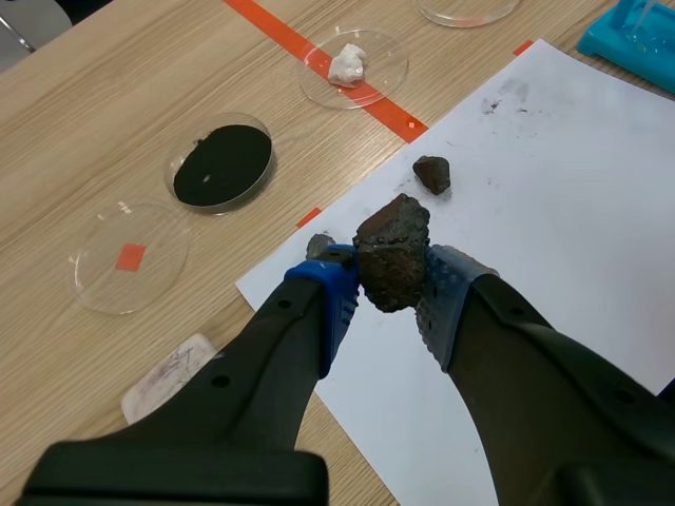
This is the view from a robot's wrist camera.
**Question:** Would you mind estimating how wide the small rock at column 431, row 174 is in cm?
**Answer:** 2.7 centimeters

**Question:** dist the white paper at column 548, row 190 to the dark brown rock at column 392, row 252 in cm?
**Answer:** 18.1 centimeters

